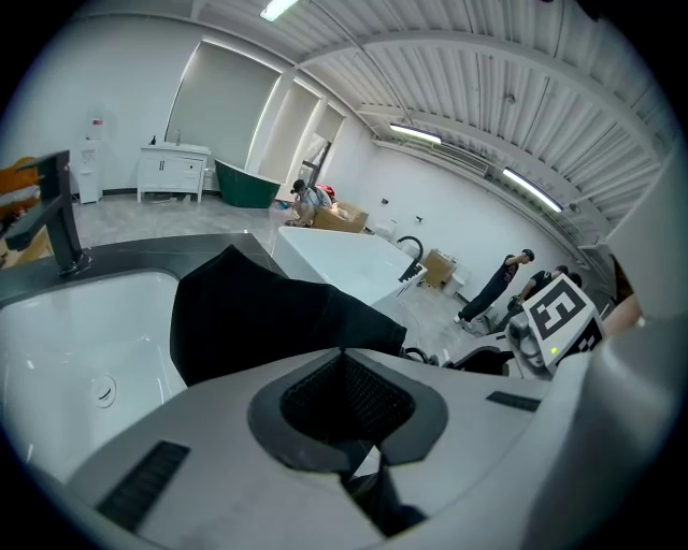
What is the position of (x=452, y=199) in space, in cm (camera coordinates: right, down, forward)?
(275.8, -178.2, 337.3)

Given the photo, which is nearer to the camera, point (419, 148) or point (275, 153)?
point (275, 153)

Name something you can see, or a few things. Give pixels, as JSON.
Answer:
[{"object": "bench", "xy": [141, 258]}]

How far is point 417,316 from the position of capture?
6.764ft

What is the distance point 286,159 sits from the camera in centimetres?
311.4

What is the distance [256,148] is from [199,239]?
3426mm

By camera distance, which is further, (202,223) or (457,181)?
(457,181)

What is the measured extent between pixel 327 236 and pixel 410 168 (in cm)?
416.5

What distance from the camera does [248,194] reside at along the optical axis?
2435 mm

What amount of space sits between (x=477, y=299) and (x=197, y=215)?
4.224 meters

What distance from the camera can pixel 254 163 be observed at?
263.8cm

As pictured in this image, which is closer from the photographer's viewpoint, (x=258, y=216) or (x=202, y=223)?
(x=202, y=223)

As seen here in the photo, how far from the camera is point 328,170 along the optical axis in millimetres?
3890

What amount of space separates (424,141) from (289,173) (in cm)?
344.7

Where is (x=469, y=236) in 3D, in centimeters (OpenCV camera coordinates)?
(310.3, -82.5, 328.2)

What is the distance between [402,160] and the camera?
389.9 cm

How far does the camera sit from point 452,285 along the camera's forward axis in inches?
128.05

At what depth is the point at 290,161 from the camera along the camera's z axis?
10.582ft
